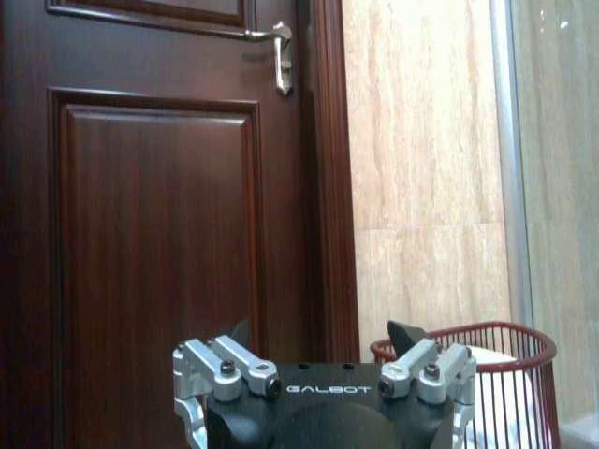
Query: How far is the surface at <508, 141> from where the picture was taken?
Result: Maybe 0.827 m.
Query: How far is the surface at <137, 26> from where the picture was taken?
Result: Maybe 0.689 m.
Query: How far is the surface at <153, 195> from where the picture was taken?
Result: Maybe 0.678 m.
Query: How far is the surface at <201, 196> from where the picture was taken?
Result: Maybe 0.709 m.
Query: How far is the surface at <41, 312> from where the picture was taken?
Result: Maybe 0.601 m.
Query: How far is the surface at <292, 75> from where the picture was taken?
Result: Maybe 0.783 m.
